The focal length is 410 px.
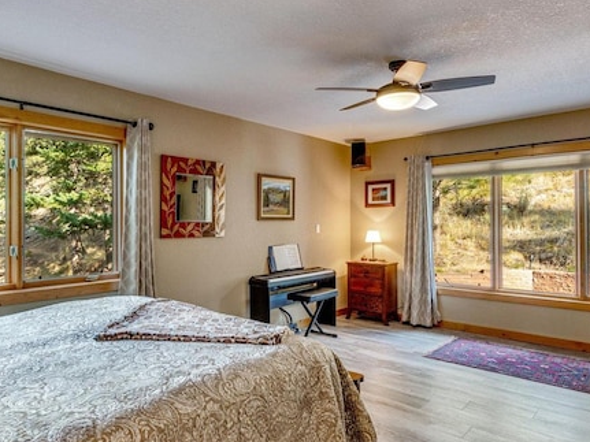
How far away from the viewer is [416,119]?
4663mm

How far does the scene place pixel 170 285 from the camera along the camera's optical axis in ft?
12.3

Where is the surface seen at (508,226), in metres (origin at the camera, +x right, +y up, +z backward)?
(2.46, -0.07, -4.94)

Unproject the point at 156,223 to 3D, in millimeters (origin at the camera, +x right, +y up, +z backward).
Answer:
(-1263, -27, -3647)

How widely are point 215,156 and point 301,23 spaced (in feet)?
6.67

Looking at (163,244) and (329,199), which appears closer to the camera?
(163,244)

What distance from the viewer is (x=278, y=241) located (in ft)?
16.2

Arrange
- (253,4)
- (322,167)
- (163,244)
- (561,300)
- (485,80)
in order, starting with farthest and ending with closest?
(322,167), (561,300), (163,244), (485,80), (253,4)

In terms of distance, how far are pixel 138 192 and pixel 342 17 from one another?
6.78 ft

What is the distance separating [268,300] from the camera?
4326mm

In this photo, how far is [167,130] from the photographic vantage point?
12.4ft

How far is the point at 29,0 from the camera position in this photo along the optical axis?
2.10 m

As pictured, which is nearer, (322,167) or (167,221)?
(167,221)

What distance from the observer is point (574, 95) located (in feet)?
12.8

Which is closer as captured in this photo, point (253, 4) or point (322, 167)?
point (253, 4)

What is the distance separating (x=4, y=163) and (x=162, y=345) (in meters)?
2.04

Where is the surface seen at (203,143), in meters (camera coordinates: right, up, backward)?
(-0.93, 0.78, -4.09)

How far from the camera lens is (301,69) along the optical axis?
10.1 ft

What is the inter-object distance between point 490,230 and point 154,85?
13.4 ft

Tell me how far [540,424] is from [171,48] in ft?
11.2

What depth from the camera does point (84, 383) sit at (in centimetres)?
137

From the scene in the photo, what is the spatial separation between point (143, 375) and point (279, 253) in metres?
3.45

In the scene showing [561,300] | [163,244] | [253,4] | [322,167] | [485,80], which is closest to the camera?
[253,4]
